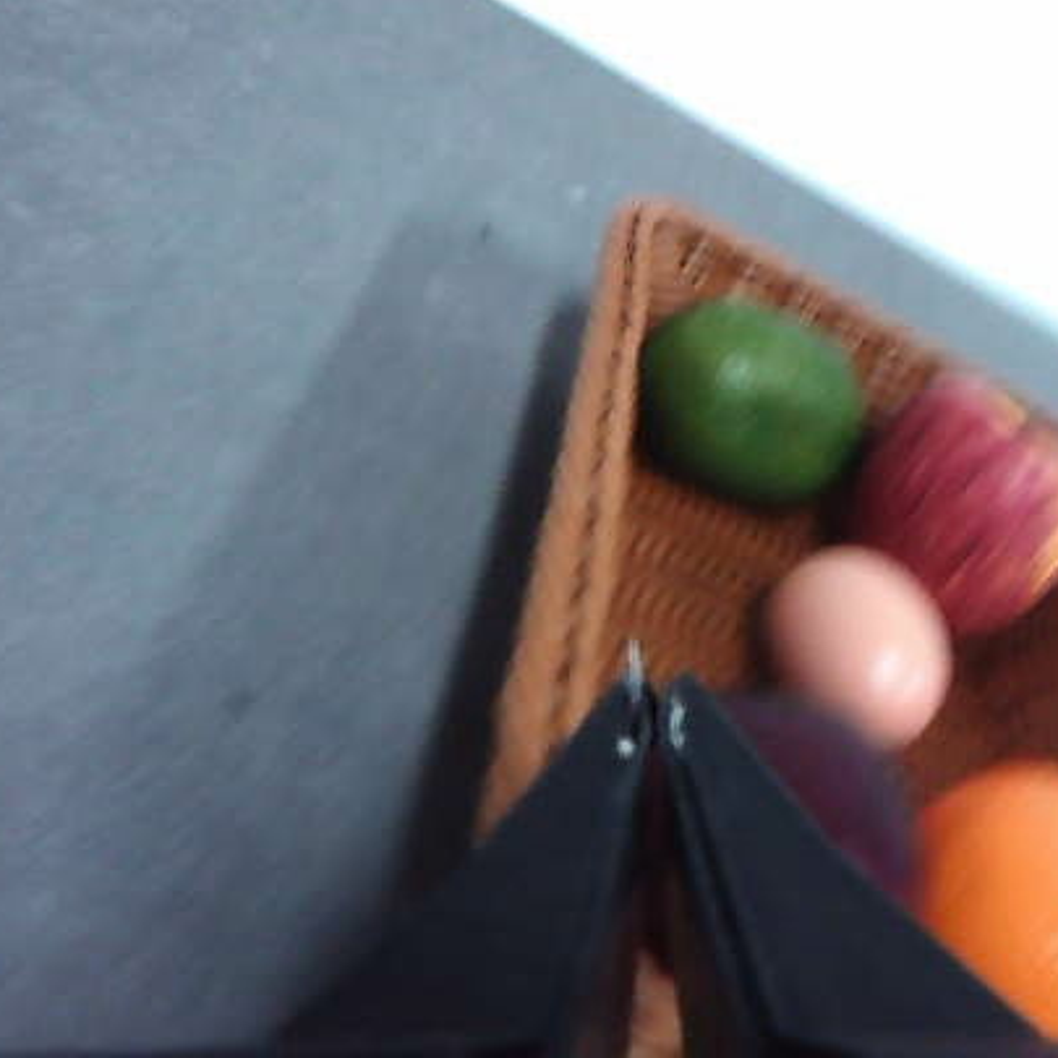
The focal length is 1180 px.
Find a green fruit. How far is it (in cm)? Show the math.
Position in the image: (748, 398)
Edges: (717, 496), (782, 308)
Size in the image = sqrt((782 - 717)**2 + (496 - 308)**2) = 199 px
Physical size ~ 6.1 cm
Distance = focal length * physical size / size in the image = 1180 * 6.1 / 199 = 36.2 cm
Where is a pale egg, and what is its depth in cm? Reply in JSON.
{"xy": [863, 643], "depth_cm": 29.9}
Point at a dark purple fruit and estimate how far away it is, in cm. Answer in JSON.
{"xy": [829, 785], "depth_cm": 21.0}
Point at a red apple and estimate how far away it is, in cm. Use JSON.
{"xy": [975, 502], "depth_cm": 34.9}
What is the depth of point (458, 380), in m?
0.38
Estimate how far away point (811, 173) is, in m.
0.74
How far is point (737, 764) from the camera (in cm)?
10.5
